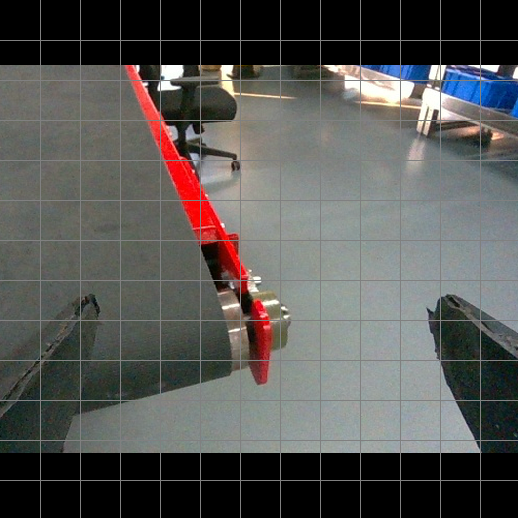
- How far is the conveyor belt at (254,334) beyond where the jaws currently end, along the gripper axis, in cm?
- Approx. 22.7 centimeters.
